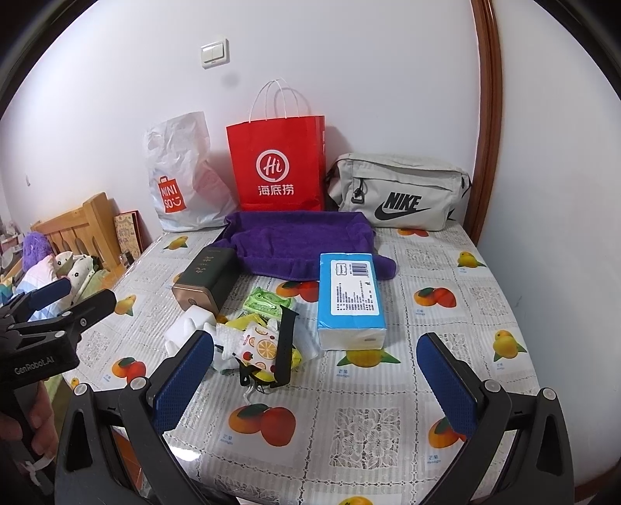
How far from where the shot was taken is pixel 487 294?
0.382m

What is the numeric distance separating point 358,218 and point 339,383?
1.290 ft

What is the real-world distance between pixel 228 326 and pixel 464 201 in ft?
2.534

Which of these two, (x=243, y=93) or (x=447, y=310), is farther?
(x=243, y=93)

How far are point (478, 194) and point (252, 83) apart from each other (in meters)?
0.765

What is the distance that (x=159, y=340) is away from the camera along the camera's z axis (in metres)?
0.329

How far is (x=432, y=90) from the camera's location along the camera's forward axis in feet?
1.582

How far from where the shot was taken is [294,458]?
0.202 meters

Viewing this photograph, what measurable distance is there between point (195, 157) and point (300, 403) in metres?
0.561

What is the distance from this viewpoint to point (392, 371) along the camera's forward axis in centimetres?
28.8

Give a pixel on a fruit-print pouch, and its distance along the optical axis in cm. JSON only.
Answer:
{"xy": [257, 345], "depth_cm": 26.8}

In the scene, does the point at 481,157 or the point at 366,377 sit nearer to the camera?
the point at 366,377

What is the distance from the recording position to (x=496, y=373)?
25.1 cm

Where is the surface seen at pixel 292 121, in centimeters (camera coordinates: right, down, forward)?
(-5.5, -33.2, 48.2)

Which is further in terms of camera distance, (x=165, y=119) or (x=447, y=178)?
(x=165, y=119)

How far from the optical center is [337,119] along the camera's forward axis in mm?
576

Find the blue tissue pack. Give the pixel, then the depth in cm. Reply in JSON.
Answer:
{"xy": [351, 299], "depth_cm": 32.3}

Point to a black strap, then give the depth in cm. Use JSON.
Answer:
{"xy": [285, 345], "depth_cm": 29.1}

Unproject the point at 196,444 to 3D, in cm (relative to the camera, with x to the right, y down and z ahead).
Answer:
(-14.7, 22.2, 20.4)

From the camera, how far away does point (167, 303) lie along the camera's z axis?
402 mm
